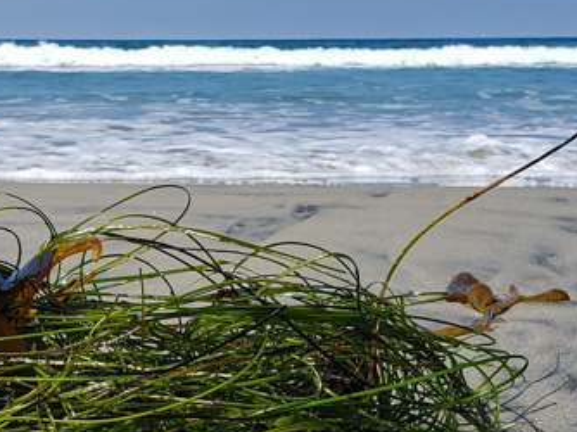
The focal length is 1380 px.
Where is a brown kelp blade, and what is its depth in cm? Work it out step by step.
Position in the image: (488, 301)
Endpoints: (448, 301), (569, 296)
Span in pixels = √((569 − 448)² + (301 − 296)²) = 121 px
Real span ≈ 13.2 cm
Depth = focal length × real span / span in pixels = 1380 × 13.2 / 121 = 150.5 cm
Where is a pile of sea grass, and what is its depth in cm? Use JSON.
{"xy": [95, 379], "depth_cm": 104.0}
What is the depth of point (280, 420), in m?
1.04
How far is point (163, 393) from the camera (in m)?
1.06
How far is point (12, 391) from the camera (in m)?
1.08
